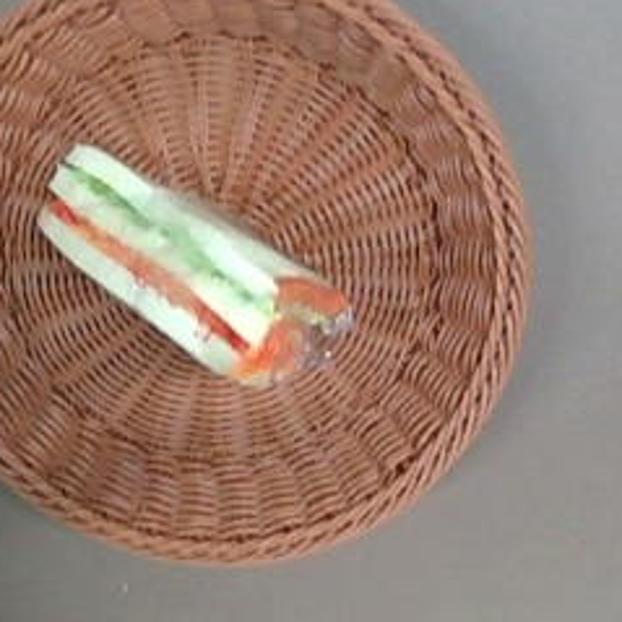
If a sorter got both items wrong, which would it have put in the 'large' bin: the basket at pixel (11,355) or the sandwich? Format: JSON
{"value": "the sandwich"}

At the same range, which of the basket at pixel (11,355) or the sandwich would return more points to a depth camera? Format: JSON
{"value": "the basket"}

